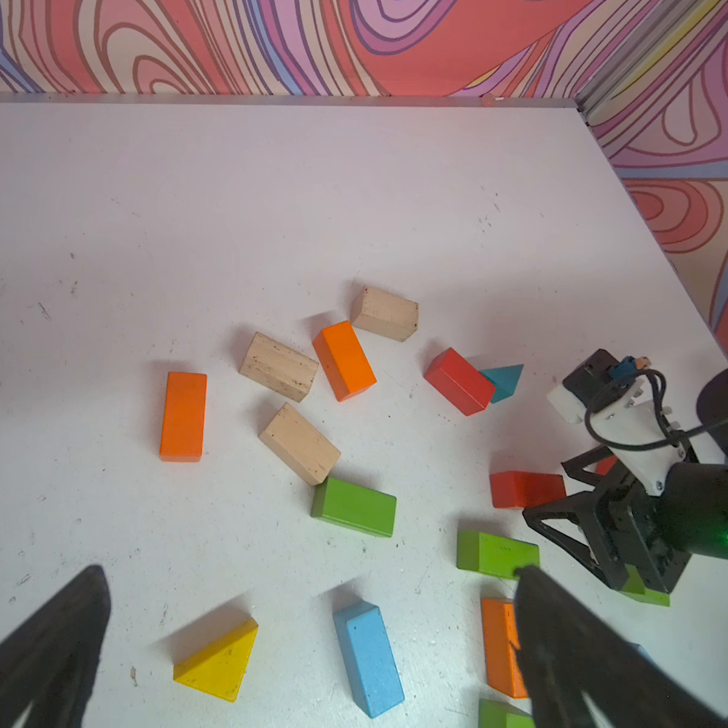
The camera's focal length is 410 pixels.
(1) am i left of the orange block located at (337, 344)
Solution: yes
(2) If you want to line up with the orange brick located at (499, 630), is it a left or a right move?
Solution: right
(3) For alignment with the light blue brick located at (374, 678), what lateral step should the arm take? Give it in millimetres. A rough figure will do.
Solution: 47 mm to the right
(4) Forward distance along the gripper's pointing direction, fingertips to the yellow triangle located at (212, 671)? Give it in millimetres. A rough figure will do.
Solution: around 84 mm
(5) is the gripper right of the yellow triangle located at (212, 671)
Solution: yes
